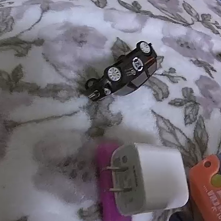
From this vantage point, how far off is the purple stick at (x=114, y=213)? 0.125 metres.
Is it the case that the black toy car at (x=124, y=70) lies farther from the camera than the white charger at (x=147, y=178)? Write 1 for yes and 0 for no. 1
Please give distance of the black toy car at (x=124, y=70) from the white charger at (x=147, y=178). 0.079 metres.
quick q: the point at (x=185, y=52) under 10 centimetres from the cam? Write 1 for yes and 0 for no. 0
